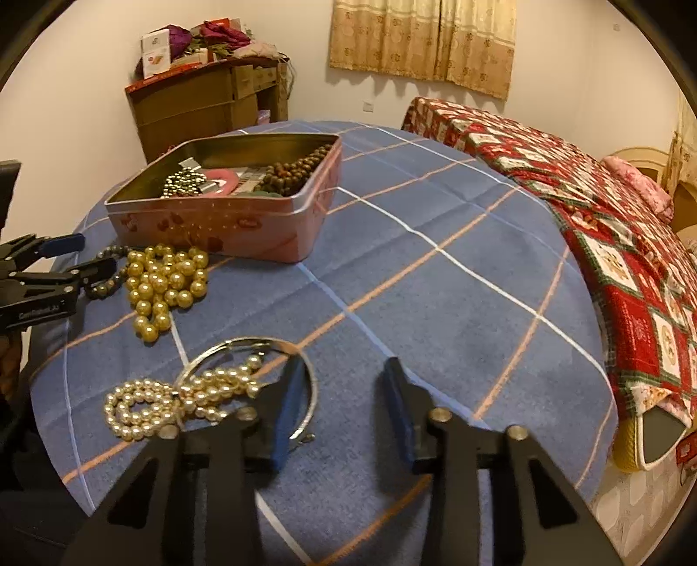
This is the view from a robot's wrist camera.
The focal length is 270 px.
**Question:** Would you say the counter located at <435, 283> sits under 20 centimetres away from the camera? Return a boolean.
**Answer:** true

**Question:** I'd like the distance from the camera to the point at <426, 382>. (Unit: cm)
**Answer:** 11.9 centimetres.

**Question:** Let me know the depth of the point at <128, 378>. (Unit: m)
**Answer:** The camera is 0.112 metres from the point at <128, 378>.

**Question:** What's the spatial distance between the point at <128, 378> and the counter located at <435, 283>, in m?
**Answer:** Straight line: 0.199 metres.

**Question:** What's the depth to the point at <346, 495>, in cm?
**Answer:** I'd estimate 8.1 centimetres.

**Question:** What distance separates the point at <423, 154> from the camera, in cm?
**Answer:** Its depth is about 32.4 centimetres.

